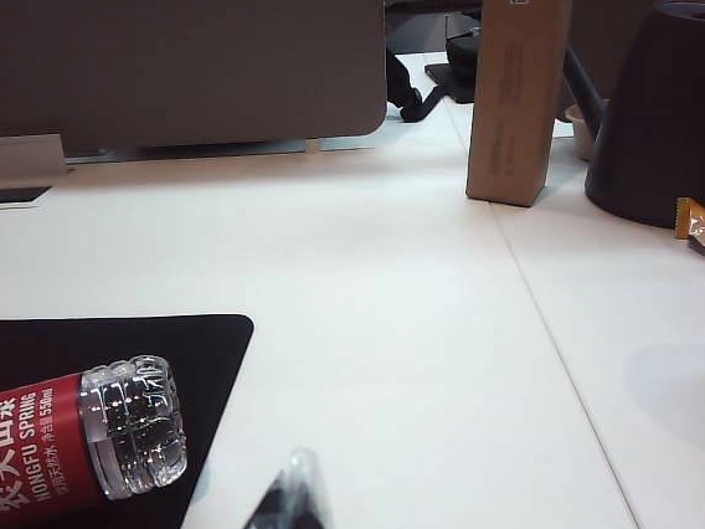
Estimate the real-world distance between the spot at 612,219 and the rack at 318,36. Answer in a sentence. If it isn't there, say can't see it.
can't see it
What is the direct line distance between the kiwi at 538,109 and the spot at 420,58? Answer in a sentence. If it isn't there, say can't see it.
can't see it
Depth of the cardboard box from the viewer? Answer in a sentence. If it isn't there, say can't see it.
I'd say 51.7cm.
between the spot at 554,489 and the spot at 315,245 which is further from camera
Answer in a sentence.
The spot at 315,245 is further away.
